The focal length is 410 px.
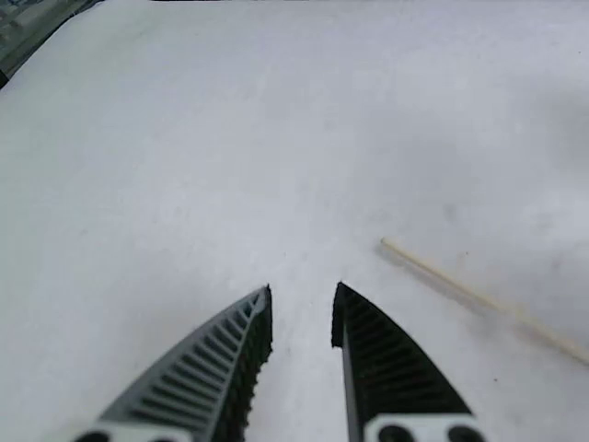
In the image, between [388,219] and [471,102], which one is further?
[471,102]

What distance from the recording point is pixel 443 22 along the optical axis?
0.370m

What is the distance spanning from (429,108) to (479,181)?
77mm

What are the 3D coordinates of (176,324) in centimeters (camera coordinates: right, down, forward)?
(-6.7, 5.9, 23.6)

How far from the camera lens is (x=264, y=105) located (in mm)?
343

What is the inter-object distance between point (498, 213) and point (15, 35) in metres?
0.526

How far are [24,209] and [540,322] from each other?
1.143 feet

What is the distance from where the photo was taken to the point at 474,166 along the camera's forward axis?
26.7cm

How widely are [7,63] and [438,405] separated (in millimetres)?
544

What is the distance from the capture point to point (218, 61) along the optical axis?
396mm

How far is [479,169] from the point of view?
26.5cm

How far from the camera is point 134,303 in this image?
249 mm

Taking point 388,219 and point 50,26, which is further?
point 50,26

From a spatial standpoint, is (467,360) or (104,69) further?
(104,69)

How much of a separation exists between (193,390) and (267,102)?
0.951ft

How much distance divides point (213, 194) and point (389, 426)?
234 millimetres

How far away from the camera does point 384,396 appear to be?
8.7 cm

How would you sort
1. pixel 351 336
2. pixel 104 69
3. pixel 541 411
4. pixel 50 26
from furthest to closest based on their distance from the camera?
1. pixel 50 26
2. pixel 104 69
3. pixel 541 411
4. pixel 351 336

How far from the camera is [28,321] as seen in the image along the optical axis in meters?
0.255

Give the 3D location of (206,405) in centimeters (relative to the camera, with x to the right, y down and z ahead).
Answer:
(-1.8, 3.7, 8.4)

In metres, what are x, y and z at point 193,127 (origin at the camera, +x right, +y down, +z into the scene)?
(-0.083, -0.076, 0.341)

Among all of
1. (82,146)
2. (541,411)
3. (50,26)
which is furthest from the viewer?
(50,26)

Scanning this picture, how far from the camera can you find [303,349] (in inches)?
8.44
